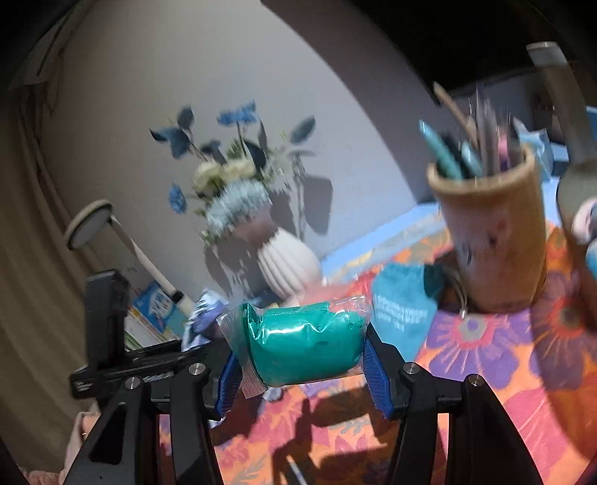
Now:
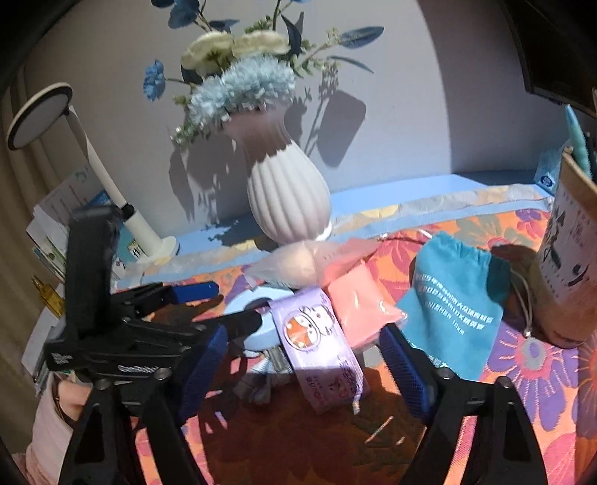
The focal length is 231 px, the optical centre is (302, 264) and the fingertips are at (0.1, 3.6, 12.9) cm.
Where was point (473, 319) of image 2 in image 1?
[412, 317]
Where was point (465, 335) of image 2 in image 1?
[405, 330]
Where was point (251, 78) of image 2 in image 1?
[237, 199]
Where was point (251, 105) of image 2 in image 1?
[243, 218]
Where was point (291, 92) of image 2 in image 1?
[266, 200]
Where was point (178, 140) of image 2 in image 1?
[206, 241]
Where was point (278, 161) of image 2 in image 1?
[272, 247]
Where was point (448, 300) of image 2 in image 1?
[393, 309]
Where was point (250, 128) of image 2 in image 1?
[249, 231]
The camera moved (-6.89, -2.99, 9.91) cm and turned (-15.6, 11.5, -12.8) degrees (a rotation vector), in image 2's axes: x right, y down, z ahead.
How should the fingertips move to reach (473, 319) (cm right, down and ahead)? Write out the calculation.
Match in image 1: (412, 317)
Lens distortion: too large to triangulate
Depth by eye: about 13.2 cm
Right of the camera: about 12.7 cm
Down from the camera: about 4.1 cm
From the fingertips = (right, down, depth) - fingertips = (12.7, 4.1, 13.2) - (0.1, 3.6, 12.9) = (12.6, 0.5, 0.3) cm
If I closed now, would that point be between the fingertips? no
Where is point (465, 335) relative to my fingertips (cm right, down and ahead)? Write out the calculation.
Match in image 1: (405, 330)
Lens distortion: too large to triangulate
Depth by eye: about 12.6 cm
Right of the camera: about 11.4 cm
Down from the camera: about 5.0 cm
From the fingertips = (right, down, depth) - fingertips = (11.4, 5.0, 12.6) - (0.1, 3.6, 12.9) = (11.3, 1.4, -0.3) cm
If I closed now, would that point be between the fingertips? no
